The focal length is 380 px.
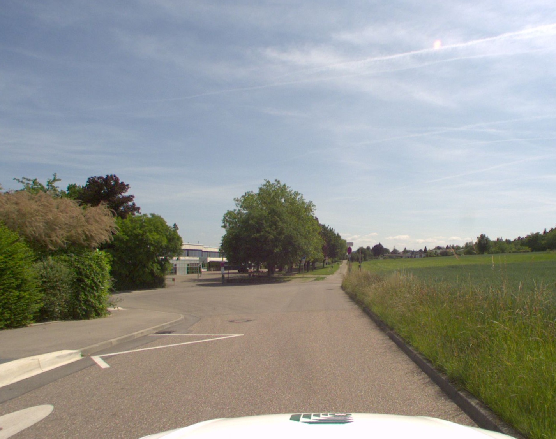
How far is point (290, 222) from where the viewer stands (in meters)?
55.2

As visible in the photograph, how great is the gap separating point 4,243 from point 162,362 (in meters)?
6.03

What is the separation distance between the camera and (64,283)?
39.2ft

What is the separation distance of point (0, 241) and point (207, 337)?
5572 mm

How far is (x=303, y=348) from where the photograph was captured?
724cm

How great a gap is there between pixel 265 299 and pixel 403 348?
1616 centimetres

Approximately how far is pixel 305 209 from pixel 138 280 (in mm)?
30153

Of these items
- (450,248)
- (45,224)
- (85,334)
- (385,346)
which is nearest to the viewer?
(450,248)

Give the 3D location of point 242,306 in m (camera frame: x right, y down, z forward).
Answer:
(-1.66, 4.26, 18.47)

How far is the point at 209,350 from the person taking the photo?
7.33 metres

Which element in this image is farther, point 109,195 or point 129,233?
point 109,195

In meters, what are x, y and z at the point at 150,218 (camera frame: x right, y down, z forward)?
(-14.73, 0.11, 46.66)

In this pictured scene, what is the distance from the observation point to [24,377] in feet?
18.6

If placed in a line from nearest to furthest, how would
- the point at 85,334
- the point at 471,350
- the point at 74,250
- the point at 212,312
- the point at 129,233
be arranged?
the point at 471,350 < the point at 85,334 < the point at 74,250 < the point at 212,312 < the point at 129,233

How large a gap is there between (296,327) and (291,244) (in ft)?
137

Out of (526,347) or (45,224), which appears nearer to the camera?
(526,347)

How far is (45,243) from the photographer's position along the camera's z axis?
12.3m

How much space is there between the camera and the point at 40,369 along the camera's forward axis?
6.03 meters

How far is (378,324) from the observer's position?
9.97 meters

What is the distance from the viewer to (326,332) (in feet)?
30.3

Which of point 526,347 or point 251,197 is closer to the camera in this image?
point 526,347

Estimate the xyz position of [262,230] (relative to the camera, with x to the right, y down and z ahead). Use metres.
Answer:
(-1.83, 1.62, 50.83)

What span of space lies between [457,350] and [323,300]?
1469 centimetres
